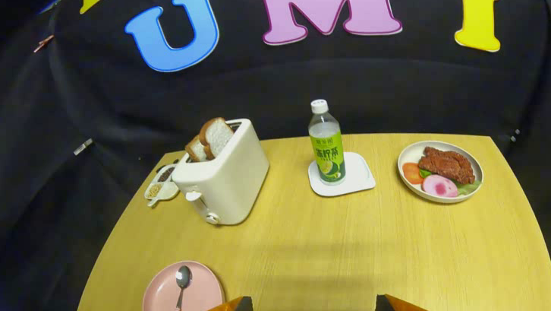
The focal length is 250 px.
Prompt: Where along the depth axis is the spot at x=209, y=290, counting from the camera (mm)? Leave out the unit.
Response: 394

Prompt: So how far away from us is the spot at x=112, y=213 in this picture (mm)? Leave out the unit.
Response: 1029

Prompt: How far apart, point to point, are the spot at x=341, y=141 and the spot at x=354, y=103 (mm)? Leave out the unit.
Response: 306

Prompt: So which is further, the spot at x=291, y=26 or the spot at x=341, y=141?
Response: spot at x=291, y=26

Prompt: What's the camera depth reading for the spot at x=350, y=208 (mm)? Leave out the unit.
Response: 474

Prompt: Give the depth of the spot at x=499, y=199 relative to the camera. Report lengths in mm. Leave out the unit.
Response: 363

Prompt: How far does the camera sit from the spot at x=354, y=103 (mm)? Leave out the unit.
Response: 727

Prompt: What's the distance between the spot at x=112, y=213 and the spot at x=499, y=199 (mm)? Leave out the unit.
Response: 1476

